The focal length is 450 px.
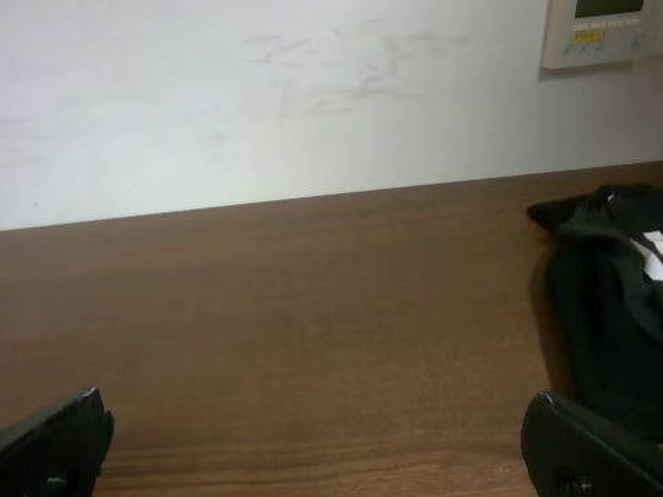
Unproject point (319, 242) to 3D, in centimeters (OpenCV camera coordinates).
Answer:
(-1.4, -0.7, 51.3)

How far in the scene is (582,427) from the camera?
0.253 ft

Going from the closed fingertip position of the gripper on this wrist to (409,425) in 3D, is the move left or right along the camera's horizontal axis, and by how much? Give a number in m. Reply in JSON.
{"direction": "right", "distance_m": 0.054}

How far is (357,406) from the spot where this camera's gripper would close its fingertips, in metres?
0.225

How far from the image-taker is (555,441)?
8.5 centimetres

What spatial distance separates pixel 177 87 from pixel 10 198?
28.4 centimetres

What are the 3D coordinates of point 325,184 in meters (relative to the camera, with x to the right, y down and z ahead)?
(-0.009, -0.089, 0.625)

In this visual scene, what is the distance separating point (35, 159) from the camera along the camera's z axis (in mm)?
569

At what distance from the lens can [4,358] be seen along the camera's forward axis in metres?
0.375

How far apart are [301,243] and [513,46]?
360 mm

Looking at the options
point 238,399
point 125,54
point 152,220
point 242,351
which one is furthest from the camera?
point 152,220

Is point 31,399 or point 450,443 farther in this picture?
point 31,399

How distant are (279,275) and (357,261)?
0.081 m

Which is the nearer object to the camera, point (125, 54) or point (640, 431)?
point (640, 431)

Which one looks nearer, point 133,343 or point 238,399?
point 238,399

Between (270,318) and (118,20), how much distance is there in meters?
0.393

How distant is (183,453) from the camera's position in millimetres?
283

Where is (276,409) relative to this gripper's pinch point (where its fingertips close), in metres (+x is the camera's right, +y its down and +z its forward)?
(-0.034, 0.077, 0.214)

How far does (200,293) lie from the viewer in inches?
17.32

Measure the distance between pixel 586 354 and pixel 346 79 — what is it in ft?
1.344

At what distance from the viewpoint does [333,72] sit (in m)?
0.555

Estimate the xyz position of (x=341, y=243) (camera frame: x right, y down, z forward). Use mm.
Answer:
(11, -5, 506)

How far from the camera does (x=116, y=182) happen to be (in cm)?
59.5

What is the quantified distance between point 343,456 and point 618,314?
0.232 meters

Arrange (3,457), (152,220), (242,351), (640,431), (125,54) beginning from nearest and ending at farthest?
(3,457) < (640,431) < (242,351) < (125,54) < (152,220)

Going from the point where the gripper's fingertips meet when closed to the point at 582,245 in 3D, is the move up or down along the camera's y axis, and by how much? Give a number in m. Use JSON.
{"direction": "up", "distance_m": 0.038}

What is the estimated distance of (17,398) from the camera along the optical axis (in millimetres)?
333
